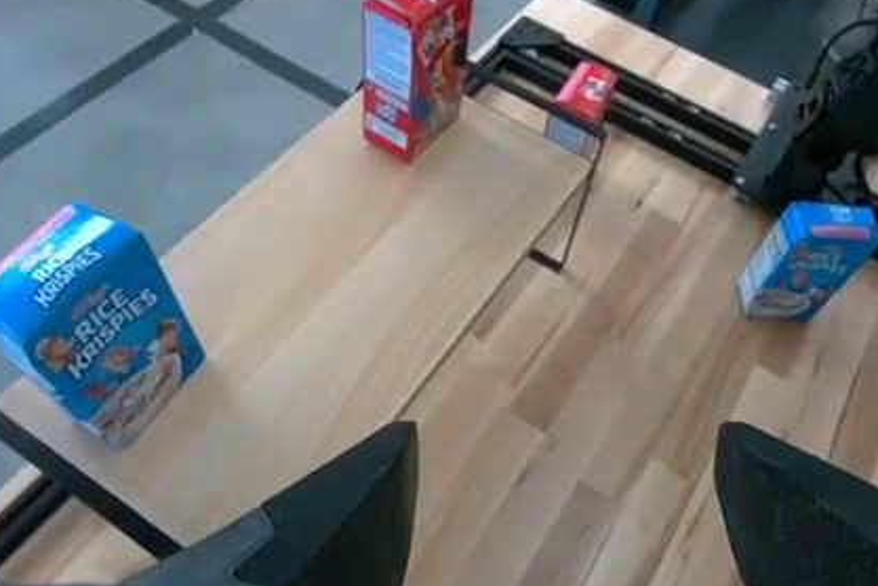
<question>Please tell me whether the blue box at (x=805, y=258) or the shelf at (x=363, y=268) is farther from the camera.</question>
<answer>the blue box</answer>
<question>What's the straight distance from the blue box at (x=805, y=258) over to the shelf at (x=363, y=268)?</question>
<answer>about 38.6 cm</answer>
<question>real length of the blue box at (x=805, y=258)?</question>
<answer>about 13.9 cm</answer>
